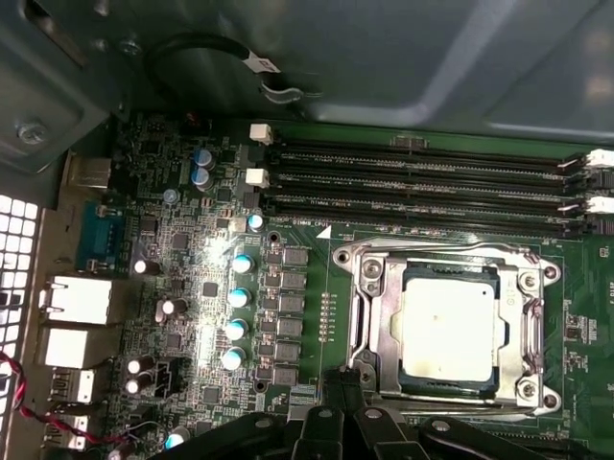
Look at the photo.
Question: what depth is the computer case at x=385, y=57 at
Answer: 14 centimeters

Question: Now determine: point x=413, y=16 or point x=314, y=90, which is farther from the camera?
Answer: Point x=314, y=90

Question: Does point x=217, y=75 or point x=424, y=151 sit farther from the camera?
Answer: Point x=424, y=151

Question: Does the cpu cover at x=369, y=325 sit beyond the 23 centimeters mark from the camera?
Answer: No

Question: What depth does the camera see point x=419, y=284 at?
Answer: 16 centimeters

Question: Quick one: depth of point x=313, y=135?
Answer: 18 centimeters

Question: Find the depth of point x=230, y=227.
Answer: 18 centimeters

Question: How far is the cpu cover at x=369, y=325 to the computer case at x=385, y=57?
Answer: 11 centimeters

